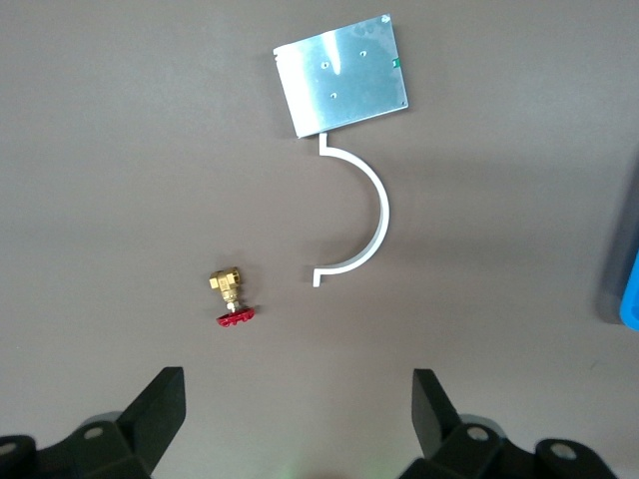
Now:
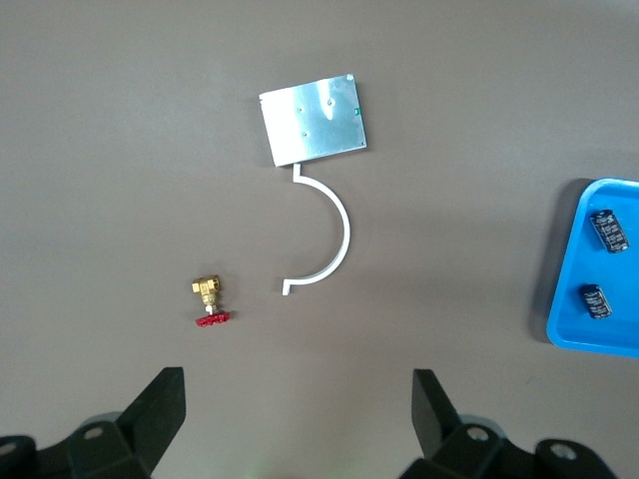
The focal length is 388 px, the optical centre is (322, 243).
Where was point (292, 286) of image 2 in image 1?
[322, 276]
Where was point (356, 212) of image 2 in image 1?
[396, 186]
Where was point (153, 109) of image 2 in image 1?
[145, 75]
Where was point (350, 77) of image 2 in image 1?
[386, 18]
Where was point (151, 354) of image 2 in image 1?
[170, 357]
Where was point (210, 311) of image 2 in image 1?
[232, 309]
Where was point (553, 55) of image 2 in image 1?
out of view
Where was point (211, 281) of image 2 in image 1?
[230, 275]
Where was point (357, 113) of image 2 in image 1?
[396, 65]
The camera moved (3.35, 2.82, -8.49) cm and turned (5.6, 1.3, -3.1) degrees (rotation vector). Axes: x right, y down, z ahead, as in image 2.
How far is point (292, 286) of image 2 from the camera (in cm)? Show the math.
In image 1: (322, 276)
Lens distortion: small
Corrected for the turn = (322, 276) rotated by (-5.6, -1.3, 3.1) degrees = (310, 314)
Shift in y = 314 - 286 = 28 px
Pixels from centre = 314 - 243 = 71 px
Depth = (focal length * move down - pixels from centre * move ahead) / shift = (388 * 2.82 - 71 * (-8.49)) / 28 = (1094.16 - (-602.79)) / 28 = 1696.95 / 28 = 60.6 cm
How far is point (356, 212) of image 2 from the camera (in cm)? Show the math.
In image 1: (396, 186)
Lens distortion: small
Corrected for the turn = (396, 186) rotated by (-5.6, -1.3, 3.1) degrees = (388, 228)
Shift in x = 388 - 356 = 32 px
Pixels from centre = 388 - 322 = 66 px
Depth = (focal length * move right - pixels from centre * move ahead) / shift = (388 * 3.35 - 66 * (-8.49)) / 32 = (1299.8 - (-560.34)) / 32 = 1860.14 / 32 = 58.1 cm
